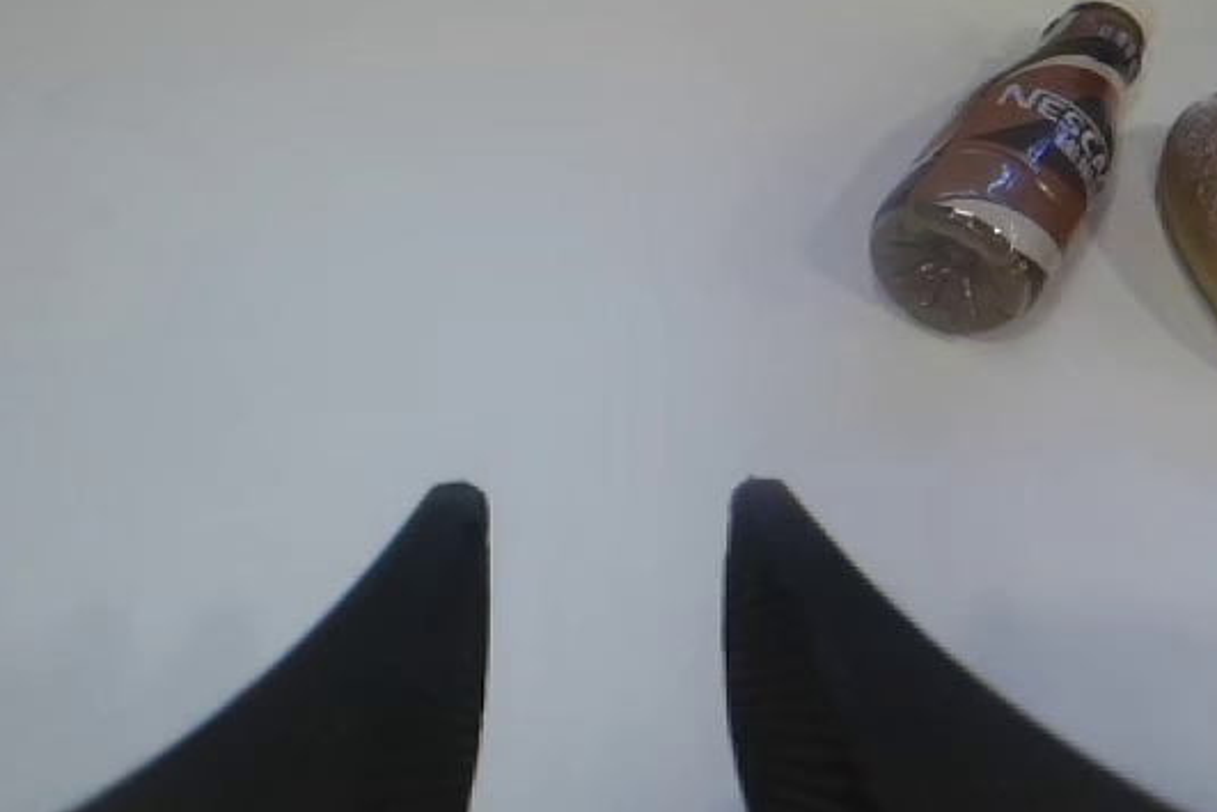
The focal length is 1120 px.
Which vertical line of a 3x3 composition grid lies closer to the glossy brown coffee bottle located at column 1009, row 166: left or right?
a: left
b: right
b
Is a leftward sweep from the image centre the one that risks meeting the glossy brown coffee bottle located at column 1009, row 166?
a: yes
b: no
b
